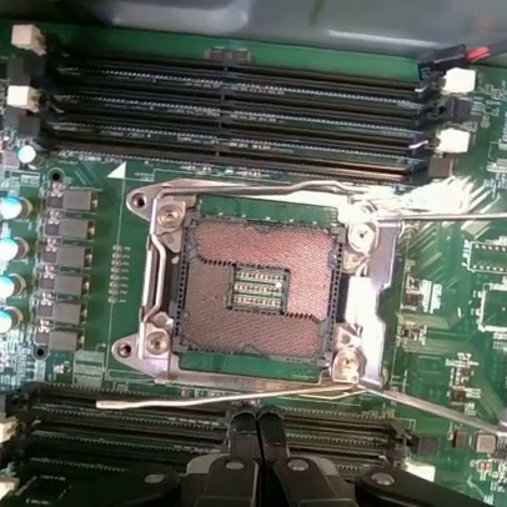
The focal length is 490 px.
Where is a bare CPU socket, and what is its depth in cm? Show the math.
Location: (246, 291)
Opposite edges: (178, 281), (336, 296)
Span in pixels = √((336 - 178)² + (296 - 281)²) = 159 px
Physical span ≈ 5.8 cm
Distance = focal length × physical span / span in pixels = 490 × 5.8 / 159 = 17.9 cm
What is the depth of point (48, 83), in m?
0.17
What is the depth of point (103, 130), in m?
0.18
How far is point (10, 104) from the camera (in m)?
0.16
